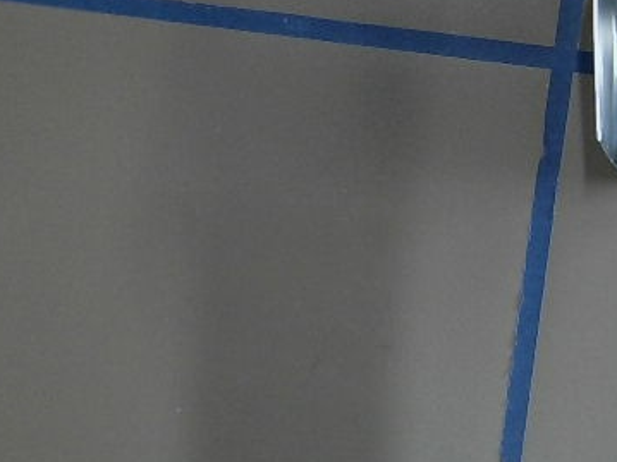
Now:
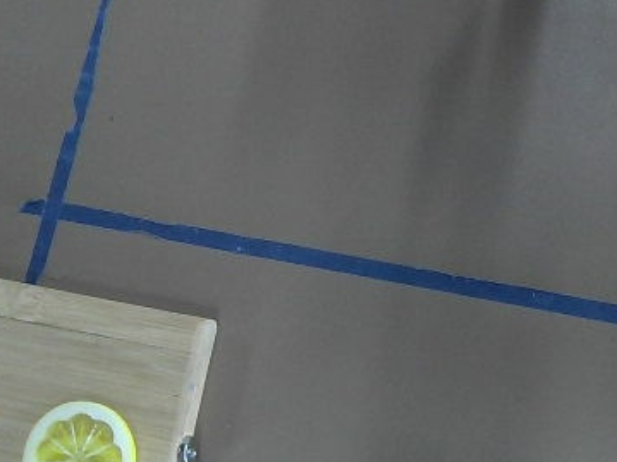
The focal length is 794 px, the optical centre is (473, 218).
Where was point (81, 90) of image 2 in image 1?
out of view
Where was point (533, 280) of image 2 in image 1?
[285, 4]
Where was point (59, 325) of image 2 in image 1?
out of view
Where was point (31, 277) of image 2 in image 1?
out of view
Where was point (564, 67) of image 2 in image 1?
out of view
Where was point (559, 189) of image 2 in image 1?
out of view
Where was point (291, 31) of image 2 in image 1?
out of view
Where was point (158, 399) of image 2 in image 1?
out of view
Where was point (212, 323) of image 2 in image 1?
out of view
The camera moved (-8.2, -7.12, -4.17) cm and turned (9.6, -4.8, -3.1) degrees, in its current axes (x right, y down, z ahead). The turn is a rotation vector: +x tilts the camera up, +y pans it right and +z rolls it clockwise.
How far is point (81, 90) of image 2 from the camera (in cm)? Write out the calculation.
Match in image 1: out of view, so can't triangulate
Depth by eye ≈ 45.9 cm
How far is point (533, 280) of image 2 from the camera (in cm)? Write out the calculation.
Match in image 1: (285, 4)
Lens distortion: small
Without the rotation = (285, 4) rotated by (-9.6, 4.8, 3.1) degrees = (367, 136)
Shift in x = 367 - 533 = -166 px
Pixels from centre = 367 - 473 = -106 px
Depth = (focal length * move right - pixels from centre * move ahead) / shift = (794 * (-8.2) - (-106) * (-4.17)) / (-166) = (-6510.8 - 442.02) / (-166) = -6952.82 / (-166) = 41.9 cm
